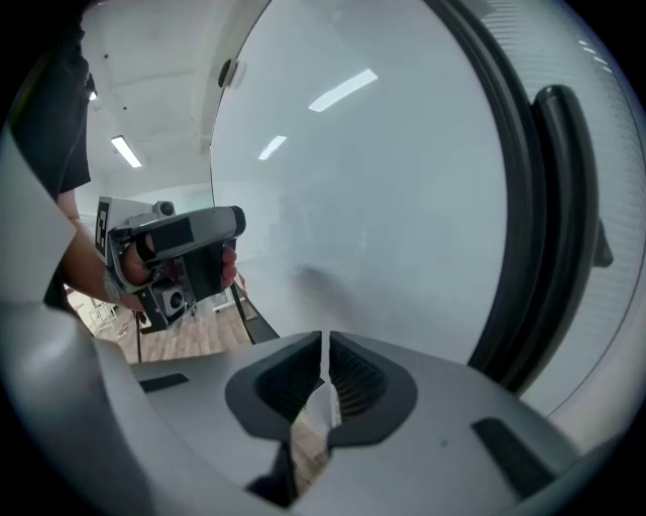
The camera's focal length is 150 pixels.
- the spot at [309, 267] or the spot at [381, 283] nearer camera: The spot at [381, 283].
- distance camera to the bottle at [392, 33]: Not visible.
